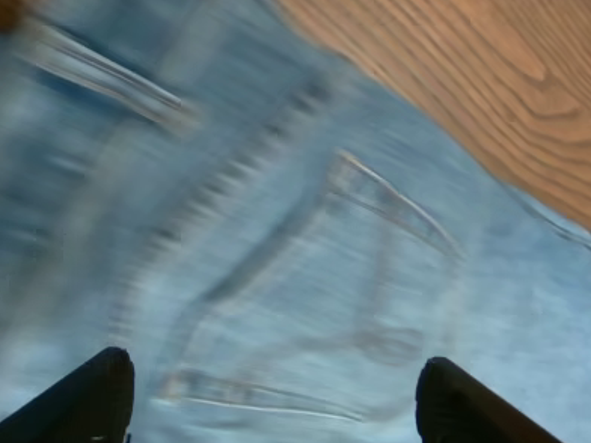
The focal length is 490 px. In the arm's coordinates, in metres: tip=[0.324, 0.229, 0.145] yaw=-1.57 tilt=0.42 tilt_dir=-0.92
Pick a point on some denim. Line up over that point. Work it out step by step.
Denim: at (202, 207)
Where the gripper would land: (168, 208)
Offset right in the picture ≈ 0.016 m
Offset up in the picture ≈ -0.001 m
Picture right, in the arm's axes = (cos(yaw), sin(yaw)) = (cos(-1.57), sin(-1.57)) = (0.001, -1.000)
Picture up, in the arm's axes = (-sin(yaw), cos(yaw)) = (1.000, 0.001)
Move = offset right × picture right + offset up × picture up = 0.016 × (0.001, -1.000) + (-0.001) × (1.000, 0.001) = (-0.001, -0.016) m
New position = tip + move = (0.324, 0.229) + (-0.001, -0.016) = (0.323, 0.213) m
Distance to move = √((-0.001)² + (-0.016)²) = 0.016 m
Lined up already (within 0.02 m)? 0.016 < 0.02, so yes
